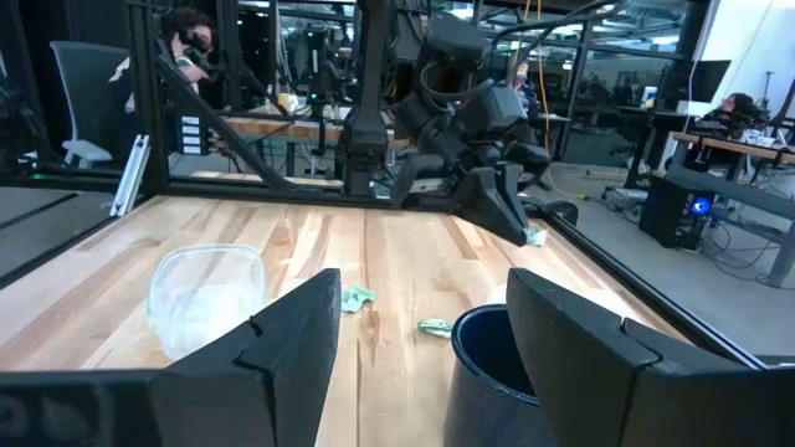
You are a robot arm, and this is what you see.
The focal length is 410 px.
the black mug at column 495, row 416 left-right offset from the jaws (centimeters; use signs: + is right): +3
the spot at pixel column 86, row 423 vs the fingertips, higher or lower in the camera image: lower
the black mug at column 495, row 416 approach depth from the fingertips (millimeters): 43
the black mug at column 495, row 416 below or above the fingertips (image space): below
